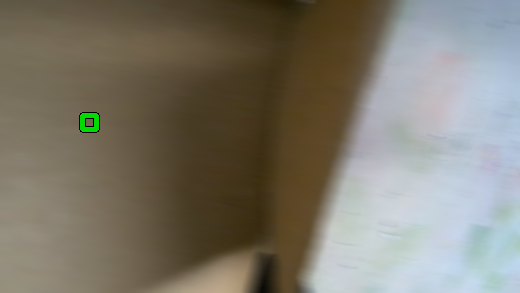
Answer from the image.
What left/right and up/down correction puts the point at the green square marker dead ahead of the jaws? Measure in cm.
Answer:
left 5.3cm and up 5.6cm
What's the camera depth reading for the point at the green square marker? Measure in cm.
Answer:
7.1cm
